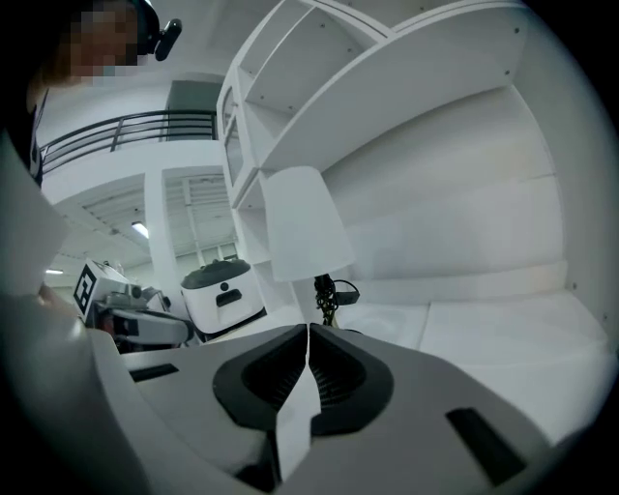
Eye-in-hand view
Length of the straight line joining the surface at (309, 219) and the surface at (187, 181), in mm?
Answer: It comes to 2628 millimeters.
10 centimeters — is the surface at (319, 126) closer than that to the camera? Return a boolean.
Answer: False
